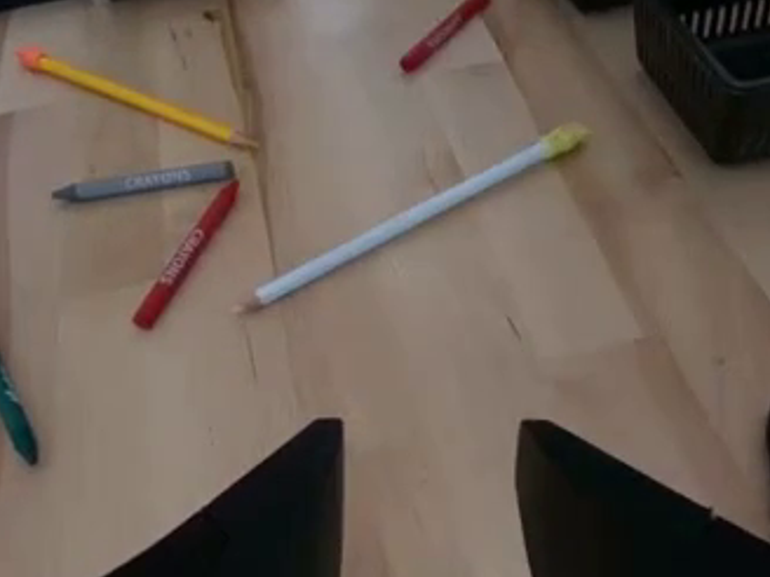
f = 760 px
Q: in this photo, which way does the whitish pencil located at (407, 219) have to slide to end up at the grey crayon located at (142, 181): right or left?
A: left
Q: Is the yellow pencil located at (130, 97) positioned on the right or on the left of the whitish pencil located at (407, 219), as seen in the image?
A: left
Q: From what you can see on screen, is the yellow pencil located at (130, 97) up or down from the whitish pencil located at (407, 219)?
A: up
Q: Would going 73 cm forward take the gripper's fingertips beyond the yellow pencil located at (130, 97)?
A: yep
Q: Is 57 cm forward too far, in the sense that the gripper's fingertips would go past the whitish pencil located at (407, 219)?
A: yep
